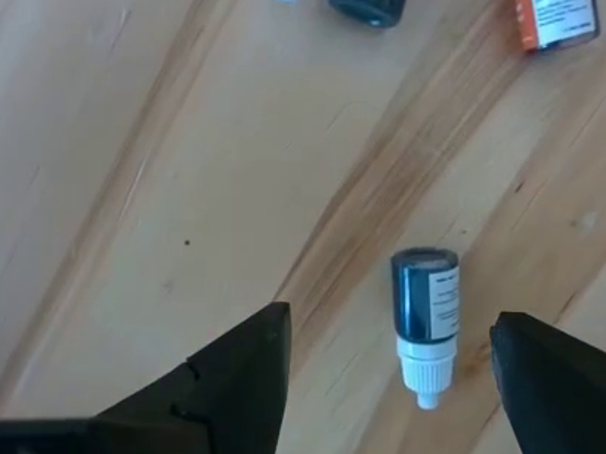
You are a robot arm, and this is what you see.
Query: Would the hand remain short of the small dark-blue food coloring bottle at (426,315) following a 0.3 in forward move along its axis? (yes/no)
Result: Yes
